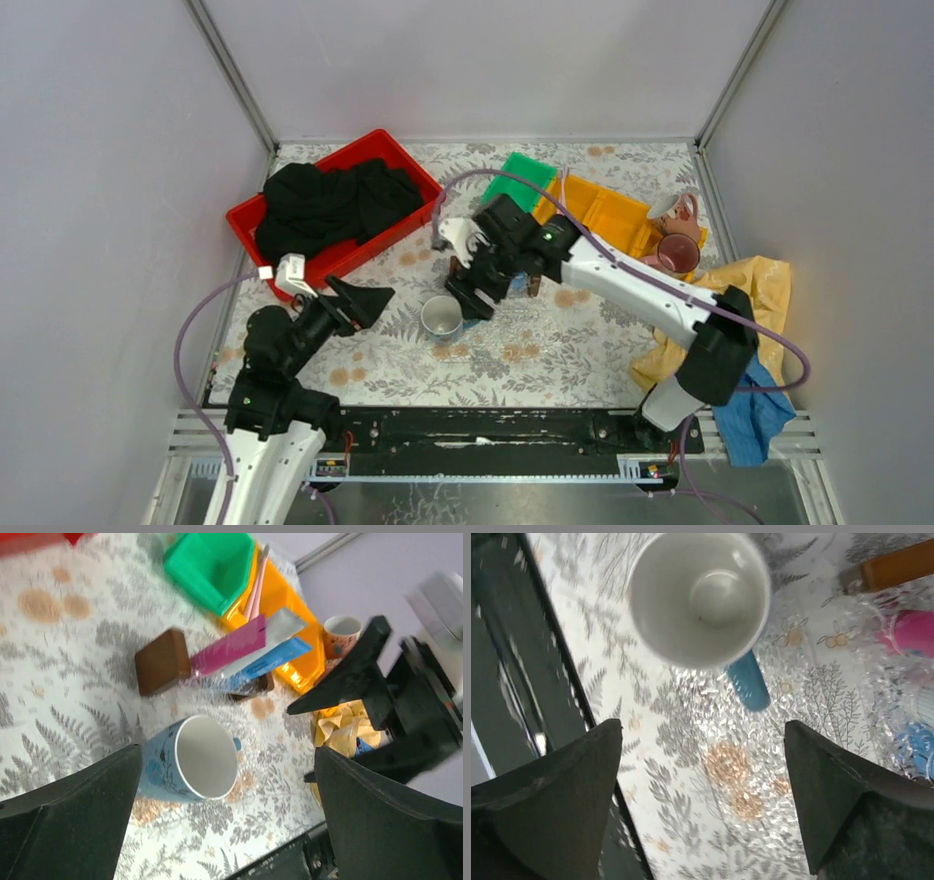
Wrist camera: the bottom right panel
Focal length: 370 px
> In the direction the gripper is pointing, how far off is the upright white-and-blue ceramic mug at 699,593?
Close to 6.7 in.
